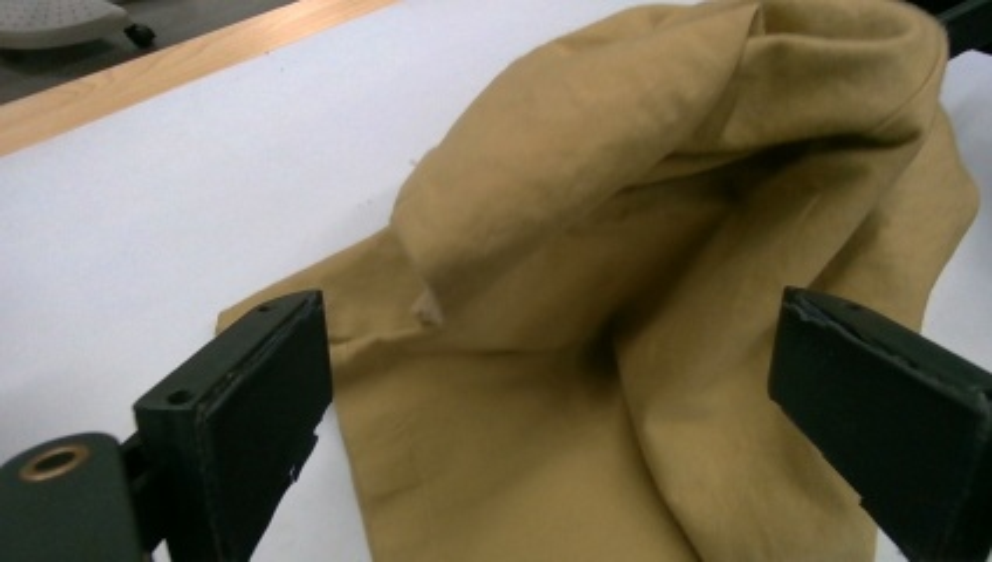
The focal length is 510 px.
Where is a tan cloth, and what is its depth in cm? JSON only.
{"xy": [700, 160], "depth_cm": 15.3}
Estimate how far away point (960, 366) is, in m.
0.065
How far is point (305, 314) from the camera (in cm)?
8.7
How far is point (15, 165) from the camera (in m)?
0.294
